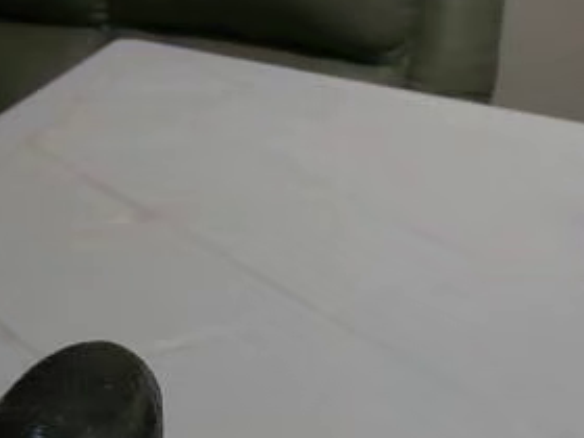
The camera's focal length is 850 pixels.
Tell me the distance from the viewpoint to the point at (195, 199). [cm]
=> Close to 44.8 cm.
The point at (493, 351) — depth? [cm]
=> Depth: 33.6 cm.
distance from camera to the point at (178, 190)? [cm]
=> About 45.7 cm from the camera.
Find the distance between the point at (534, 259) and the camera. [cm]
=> The camera is 43.4 cm from the point at (534, 259).
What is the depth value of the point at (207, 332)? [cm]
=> 32.3 cm from the camera.
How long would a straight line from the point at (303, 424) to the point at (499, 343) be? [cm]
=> Approximately 10.8 cm.
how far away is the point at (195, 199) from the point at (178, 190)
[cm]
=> ~1.4 cm
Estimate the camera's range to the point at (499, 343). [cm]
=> The camera is 34.3 cm from the point at (499, 343).
